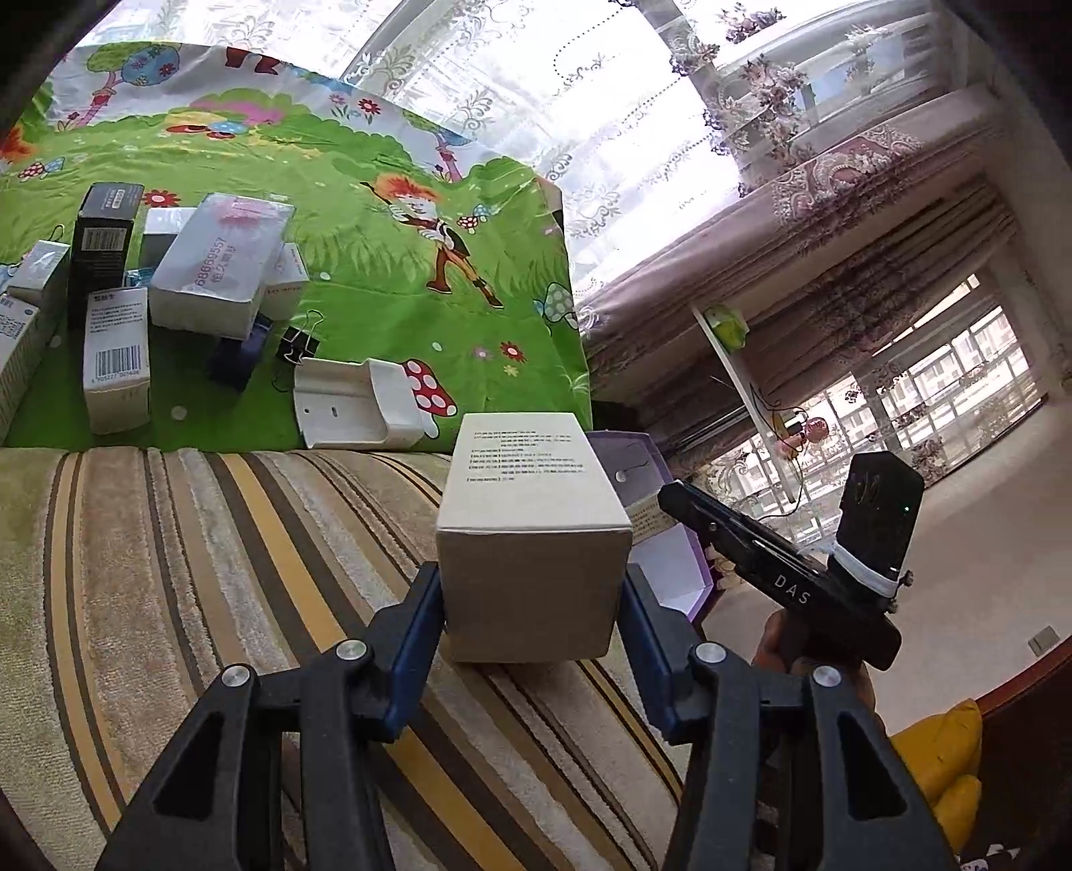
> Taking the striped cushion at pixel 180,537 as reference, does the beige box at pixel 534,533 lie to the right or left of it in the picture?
right
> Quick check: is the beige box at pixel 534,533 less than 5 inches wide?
Yes.
